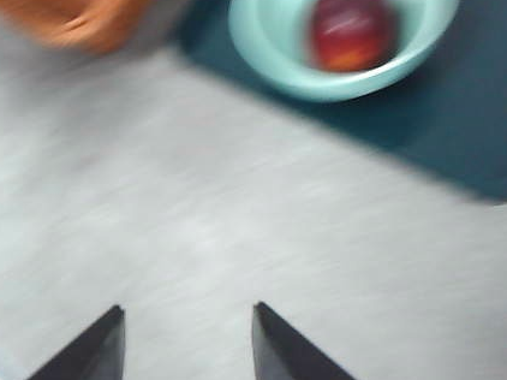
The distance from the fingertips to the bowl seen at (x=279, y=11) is 29.8 cm.
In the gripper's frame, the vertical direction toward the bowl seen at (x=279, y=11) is up.
